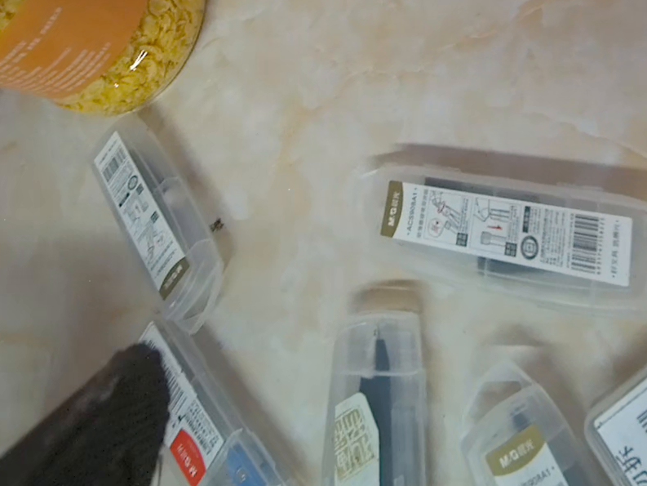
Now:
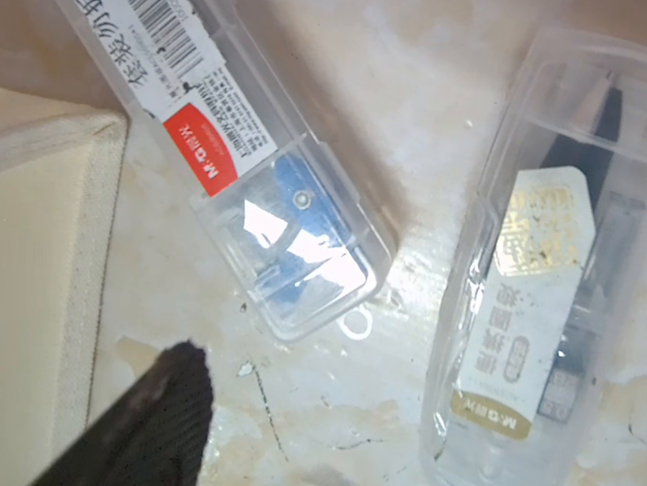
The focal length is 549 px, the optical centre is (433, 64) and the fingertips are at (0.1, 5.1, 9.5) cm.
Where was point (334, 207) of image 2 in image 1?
[259, 474]
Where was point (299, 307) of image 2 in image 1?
out of view
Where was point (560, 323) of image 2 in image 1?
out of view
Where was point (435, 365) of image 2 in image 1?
out of view
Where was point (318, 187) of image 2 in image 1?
[250, 463]
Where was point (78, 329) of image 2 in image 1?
out of view
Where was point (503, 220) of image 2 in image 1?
[334, 444]
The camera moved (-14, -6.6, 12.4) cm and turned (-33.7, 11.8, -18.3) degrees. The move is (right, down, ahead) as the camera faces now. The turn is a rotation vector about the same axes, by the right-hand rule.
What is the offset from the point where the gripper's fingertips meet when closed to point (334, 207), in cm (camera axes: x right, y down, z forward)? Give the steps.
Match in image 1: (259, 474)
Lens distortion: small
With the camera's turn undone = (259, 474) rotated by (33.7, -11.8, 18.3) degrees = (107, 34)
Shift in x = 107 − 334 = -227 px
Pixels from centre = 107 − 433 = -326 px
Depth = (focal length × move right − pixels from centre × move ahead) ÷ shift = (549 × (-14) − (-326) × 12.4) ÷ (-227) = (-7686 − (-4042.4)) ÷ (-227) = -3643.6 ÷ (-227) = 16.1 cm
Right of the camera ≈ -2.9 cm
Down from the camera ≈ 3.9 cm
From the fingertips = (right, down, depth) − fingertips = (-2.9, 3.9, 16.1) − (0.1, 5.1, 9.5) = (-3.0, -1.2, 6.6) cm
Is that point where the fingertips would close? no
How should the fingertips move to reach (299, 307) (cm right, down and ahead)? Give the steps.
Match in image 1: out of view, so can't triangulate
Estimated depth ≈ 16.9 cm
Right of the camera ≈ -4.1 cm
Down from the camera ≈ 7.0 cm
From the fingertips = (right, down, depth) − fingertips = (-4.1, 7.0, 16.9) − (0.1, 5.1, 9.5) = (-4.2, 1.9, 7.4) cm
Is that point where the fingertips would close? no
